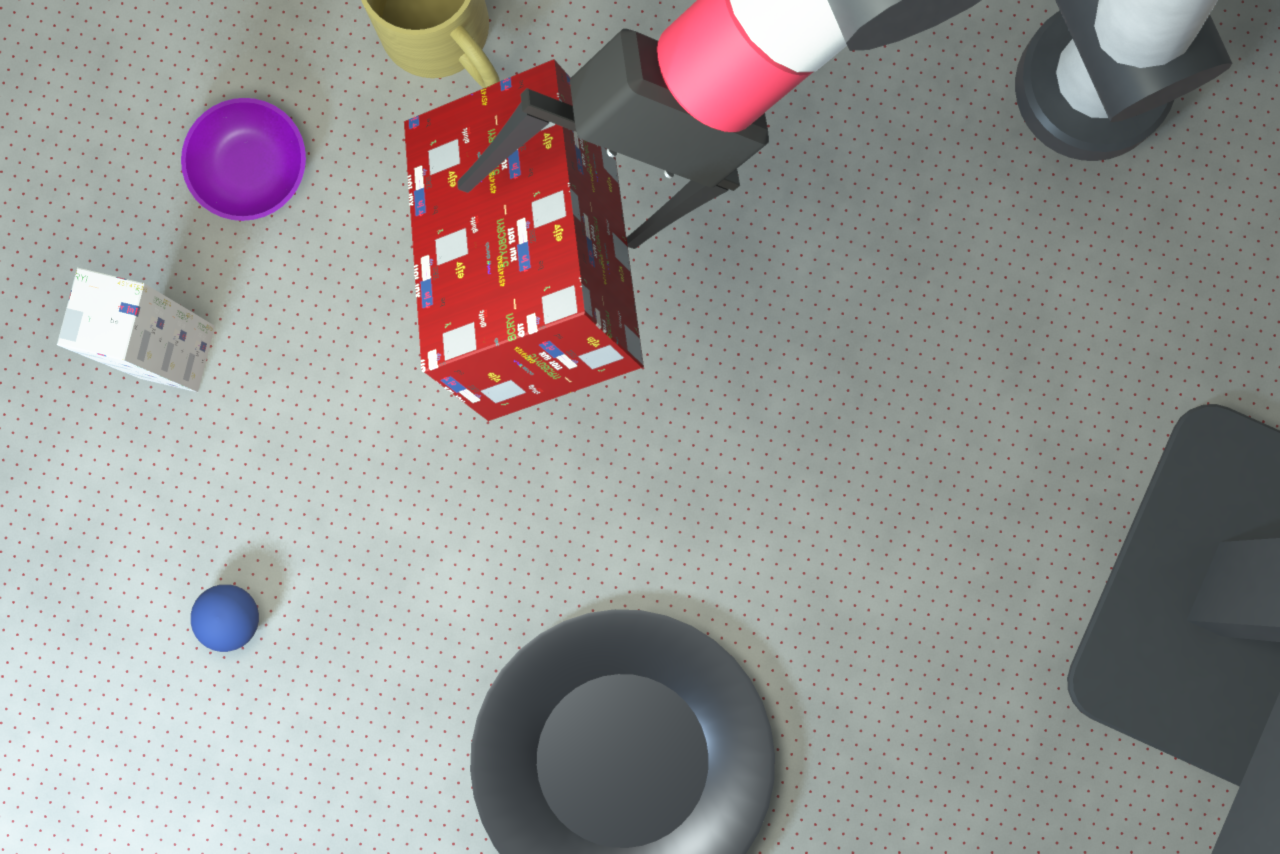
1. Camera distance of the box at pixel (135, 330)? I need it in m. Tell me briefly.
Around 1.08 m.
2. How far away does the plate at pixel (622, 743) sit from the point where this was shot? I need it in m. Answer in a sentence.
The depth is 1.23 m.
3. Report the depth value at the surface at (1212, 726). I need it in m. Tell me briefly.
1.22 m, roughly.
